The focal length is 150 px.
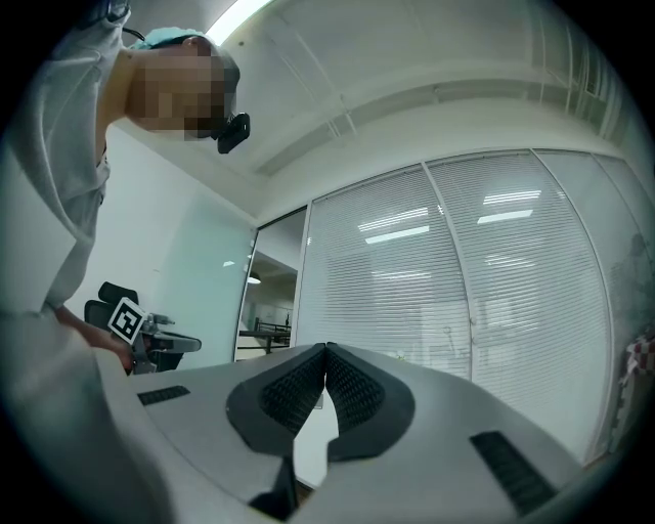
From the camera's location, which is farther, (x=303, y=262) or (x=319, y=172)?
(x=319, y=172)

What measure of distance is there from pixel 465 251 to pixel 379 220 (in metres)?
0.600

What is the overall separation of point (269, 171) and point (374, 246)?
7.943 ft

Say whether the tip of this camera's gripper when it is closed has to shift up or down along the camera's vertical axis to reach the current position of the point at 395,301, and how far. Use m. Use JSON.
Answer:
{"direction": "down", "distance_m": 0.166}

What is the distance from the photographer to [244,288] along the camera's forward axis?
1688 mm

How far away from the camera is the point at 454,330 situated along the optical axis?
0.609m

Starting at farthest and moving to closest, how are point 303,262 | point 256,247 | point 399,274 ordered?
point 256,247 > point 303,262 > point 399,274

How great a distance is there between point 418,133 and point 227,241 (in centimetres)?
238.2

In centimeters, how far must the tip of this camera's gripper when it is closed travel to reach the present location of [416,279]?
87.1

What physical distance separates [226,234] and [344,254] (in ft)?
4.642

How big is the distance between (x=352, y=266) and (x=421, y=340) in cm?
61.4

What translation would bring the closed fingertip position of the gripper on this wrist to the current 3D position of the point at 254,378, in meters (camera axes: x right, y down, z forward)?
(-0.030, 0.005, -0.044)

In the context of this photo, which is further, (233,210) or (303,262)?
(233,210)

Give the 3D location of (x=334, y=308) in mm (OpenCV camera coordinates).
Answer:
(47, 302, 1000)

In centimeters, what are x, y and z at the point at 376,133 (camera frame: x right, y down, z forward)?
(58.6, -154.9, 147.2)

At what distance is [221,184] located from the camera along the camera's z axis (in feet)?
5.713

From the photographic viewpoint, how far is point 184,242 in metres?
1.194

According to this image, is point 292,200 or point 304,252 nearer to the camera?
point 304,252

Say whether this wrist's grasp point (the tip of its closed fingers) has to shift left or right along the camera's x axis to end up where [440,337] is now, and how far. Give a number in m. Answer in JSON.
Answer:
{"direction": "right", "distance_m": 0.585}

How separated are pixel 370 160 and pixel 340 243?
949mm

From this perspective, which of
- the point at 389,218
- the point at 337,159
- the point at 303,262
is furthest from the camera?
the point at 337,159

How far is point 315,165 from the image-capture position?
1.814m

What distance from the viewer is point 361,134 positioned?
63.09 inches

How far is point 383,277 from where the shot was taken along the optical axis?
0.912m

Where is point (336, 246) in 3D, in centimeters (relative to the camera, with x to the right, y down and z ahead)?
(7.1, -13.2, 118.5)

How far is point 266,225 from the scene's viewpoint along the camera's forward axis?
189.2 cm

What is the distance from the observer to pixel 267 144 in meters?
1.821
